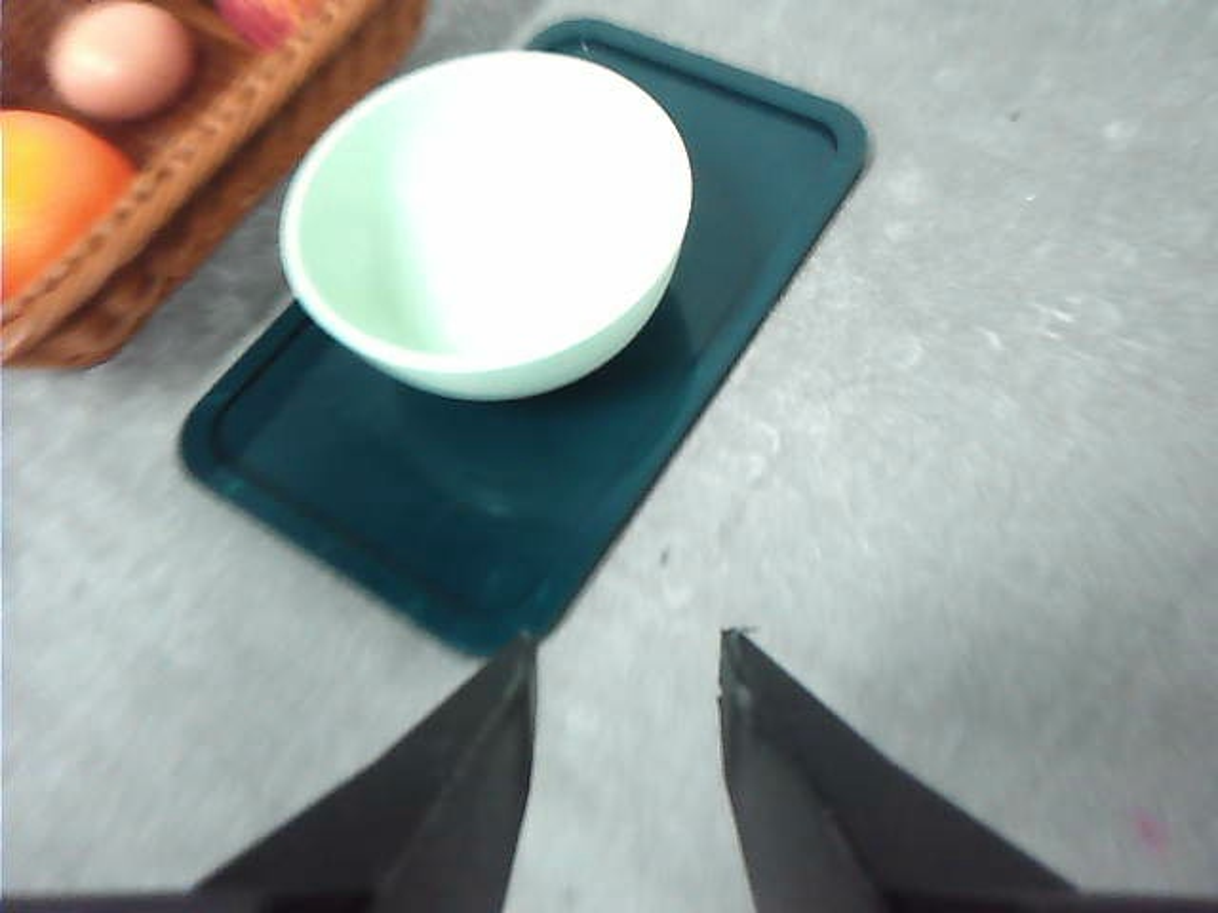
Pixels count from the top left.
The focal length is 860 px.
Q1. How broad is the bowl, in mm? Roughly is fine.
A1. Maybe 130 mm.

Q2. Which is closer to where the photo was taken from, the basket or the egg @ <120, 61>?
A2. Closer: the basket

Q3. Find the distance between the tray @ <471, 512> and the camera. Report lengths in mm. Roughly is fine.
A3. Roughly 299 mm.

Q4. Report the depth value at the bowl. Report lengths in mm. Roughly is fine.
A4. Roughly 333 mm.

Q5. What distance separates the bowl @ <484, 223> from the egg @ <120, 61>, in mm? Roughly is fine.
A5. It comes to 189 mm.

